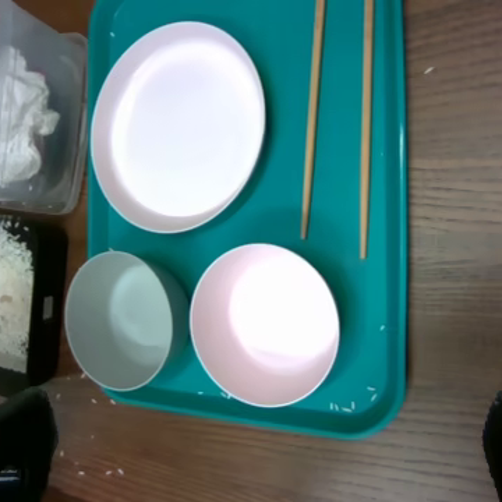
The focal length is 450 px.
Operator: How far ahead, along the approach direction, is the pink bowl near (265, 324) from the gripper fingers?
A) 0.71 meters
B) 0.24 meters
C) 0.41 meters
D) 0.14 meters
Robot: B) 0.24 meters
Operator: Are your fingers closer to the teal tray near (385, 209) or the grey bowl near (117, 320)?
A) the teal tray
B) the grey bowl
Robot: A) the teal tray
Operator: What's the left-right and up-down distance between where the gripper is pointing and the plate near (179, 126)?
A) right 0.08 meters and up 0.00 meters
B) left 0.08 meters and up 0.00 meters
Robot: B) left 0.08 meters and up 0.00 meters
Operator: What two moves in the plane at right angles to the fingers would put the TCP in line with the chopsticks?
A) left 0.03 meters and up 0.01 meters
B) right 0.03 meters and up 0.01 meters
Robot: B) right 0.03 meters and up 0.01 meters
Operator: What distance separates the chopsticks from the camera?
A) 0.36 meters
B) 0.19 meters
Robot: A) 0.36 meters
Operator: The plate: still ahead of the fingertips after they advance 0.2 meters in the direction they face?
A) Yes
B) No
Robot: A) Yes
